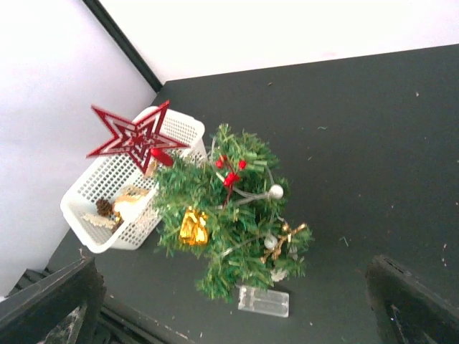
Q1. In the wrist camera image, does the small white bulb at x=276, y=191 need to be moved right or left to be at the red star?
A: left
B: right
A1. A: left

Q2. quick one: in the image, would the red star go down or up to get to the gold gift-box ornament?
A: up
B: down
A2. B: down

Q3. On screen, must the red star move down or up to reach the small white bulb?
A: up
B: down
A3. B: down

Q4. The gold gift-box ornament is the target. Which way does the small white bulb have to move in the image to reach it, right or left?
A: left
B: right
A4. A: left

